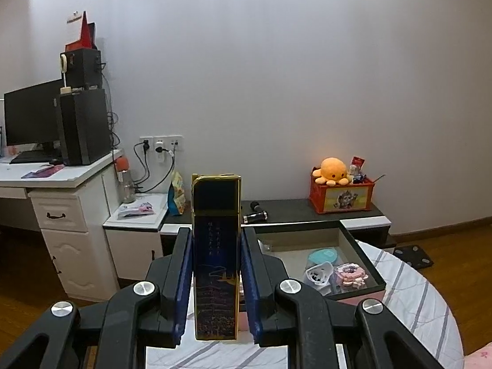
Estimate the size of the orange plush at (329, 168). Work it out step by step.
Physical size ≈ 14.5 cm
Edge pixels: (329, 157), (331, 186)
Apparent size = √((331 - 329)² + (186 - 157)²) = 29 px
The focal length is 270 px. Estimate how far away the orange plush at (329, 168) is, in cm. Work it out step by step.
Depth = focal length × physical size / apparent size = 270 × 14.5 / 29 = 135.0 cm
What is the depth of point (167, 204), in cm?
140.5
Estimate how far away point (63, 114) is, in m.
1.17
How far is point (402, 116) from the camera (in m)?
1.35
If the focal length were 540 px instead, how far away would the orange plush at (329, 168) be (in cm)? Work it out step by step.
Depth = focal length × physical size / apparent size = 540 × 14.5 / 29 = 270.0 cm
